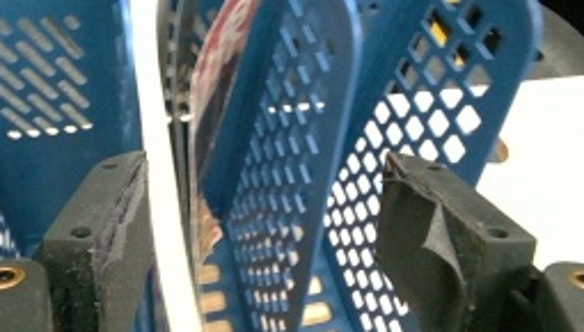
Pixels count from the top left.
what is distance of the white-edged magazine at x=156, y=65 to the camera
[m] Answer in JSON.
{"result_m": 0.162}

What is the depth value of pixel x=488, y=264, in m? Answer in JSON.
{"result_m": 0.078}

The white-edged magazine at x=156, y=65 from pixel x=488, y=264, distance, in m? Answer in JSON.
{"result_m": 0.122}

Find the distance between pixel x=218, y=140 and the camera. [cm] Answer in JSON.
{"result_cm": 33.7}

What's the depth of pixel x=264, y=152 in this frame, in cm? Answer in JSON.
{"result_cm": 30.0}

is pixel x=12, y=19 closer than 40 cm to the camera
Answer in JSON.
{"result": true}

